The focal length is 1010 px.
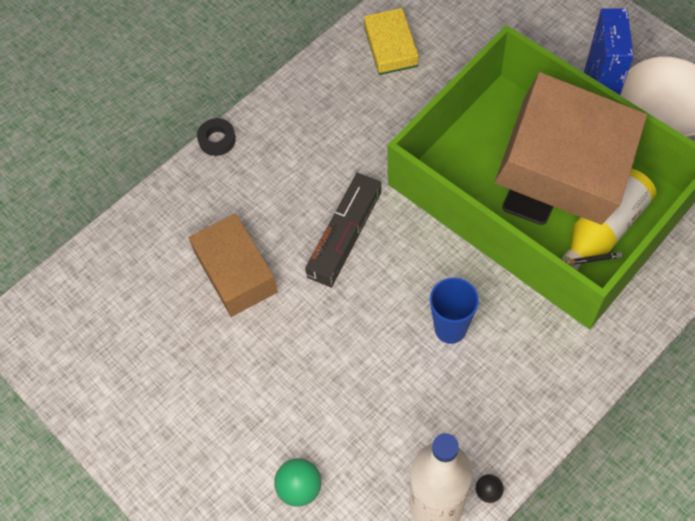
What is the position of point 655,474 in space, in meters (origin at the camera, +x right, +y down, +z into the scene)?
(0.622, 0.433, 2.040)

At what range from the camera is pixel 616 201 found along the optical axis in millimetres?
1457

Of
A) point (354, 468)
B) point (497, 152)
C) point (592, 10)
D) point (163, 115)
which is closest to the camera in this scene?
point (354, 468)

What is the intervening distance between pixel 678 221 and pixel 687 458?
2.187 ft

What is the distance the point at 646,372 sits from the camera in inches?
84.10

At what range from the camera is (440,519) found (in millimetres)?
1330

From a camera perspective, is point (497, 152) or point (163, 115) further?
point (163, 115)

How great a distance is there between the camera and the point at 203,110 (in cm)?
248.5

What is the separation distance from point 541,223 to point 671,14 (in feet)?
3.991

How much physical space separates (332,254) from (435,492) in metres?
0.462

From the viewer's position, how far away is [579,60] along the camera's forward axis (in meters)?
1.752

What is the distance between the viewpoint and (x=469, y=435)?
1466 millimetres

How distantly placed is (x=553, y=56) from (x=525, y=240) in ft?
1.110

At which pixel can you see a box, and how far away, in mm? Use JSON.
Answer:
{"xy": [611, 49], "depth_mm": 1532}

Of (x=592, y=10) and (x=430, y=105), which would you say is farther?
(x=592, y=10)

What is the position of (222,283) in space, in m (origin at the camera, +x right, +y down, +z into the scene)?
(-0.188, 0.035, 1.526)

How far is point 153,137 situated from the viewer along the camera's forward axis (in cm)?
245.7

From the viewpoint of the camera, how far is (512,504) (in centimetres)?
141.9
